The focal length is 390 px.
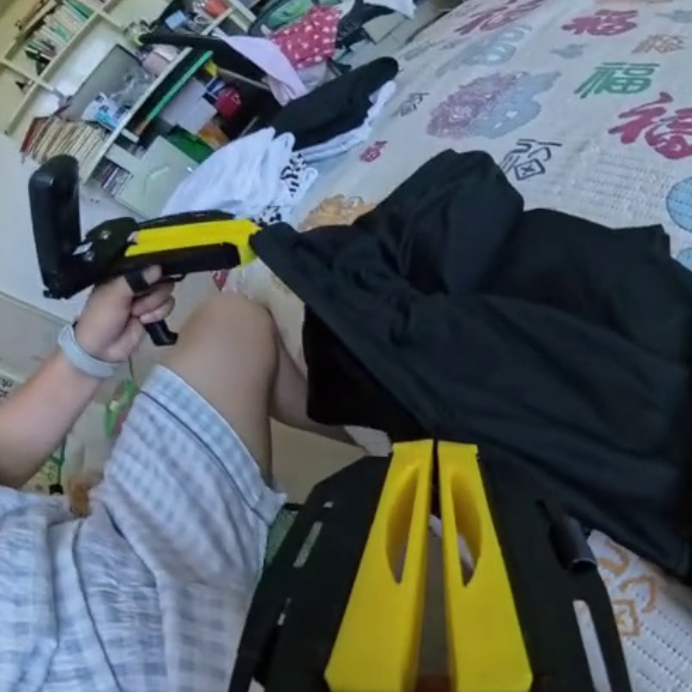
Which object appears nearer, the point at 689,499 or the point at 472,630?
the point at 472,630

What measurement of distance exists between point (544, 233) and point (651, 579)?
0.258 meters

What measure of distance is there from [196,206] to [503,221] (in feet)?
1.762

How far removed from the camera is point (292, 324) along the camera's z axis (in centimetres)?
54.4

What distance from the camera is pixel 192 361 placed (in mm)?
492

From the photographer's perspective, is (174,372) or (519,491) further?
(174,372)

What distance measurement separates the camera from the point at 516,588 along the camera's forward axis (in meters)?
0.059

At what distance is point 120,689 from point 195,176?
30.22 inches

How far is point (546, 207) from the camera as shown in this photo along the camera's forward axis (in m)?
0.327

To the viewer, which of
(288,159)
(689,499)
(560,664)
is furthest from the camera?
(288,159)

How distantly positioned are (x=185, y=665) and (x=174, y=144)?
98.31 inches

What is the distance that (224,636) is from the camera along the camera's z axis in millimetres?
233

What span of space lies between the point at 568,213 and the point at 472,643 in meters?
0.353

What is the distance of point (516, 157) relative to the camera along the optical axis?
0.385 meters

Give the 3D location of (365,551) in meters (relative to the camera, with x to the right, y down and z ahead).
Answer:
(0.003, 0.042, 0.075)

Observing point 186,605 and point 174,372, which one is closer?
point 186,605

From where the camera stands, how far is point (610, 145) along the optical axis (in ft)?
1.026

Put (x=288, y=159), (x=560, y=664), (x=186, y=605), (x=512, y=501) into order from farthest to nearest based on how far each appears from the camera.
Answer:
(x=288, y=159) → (x=186, y=605) → (x=512, y=501) → (x=560, y=664)

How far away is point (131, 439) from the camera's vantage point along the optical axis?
407mm

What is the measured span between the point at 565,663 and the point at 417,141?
23.33 inches

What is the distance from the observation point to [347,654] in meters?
0.053

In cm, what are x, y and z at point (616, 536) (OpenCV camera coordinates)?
(15.0, 10.0, 16.6)

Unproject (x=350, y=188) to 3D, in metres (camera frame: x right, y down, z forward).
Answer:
(-0.001, -0.230, 0.572)
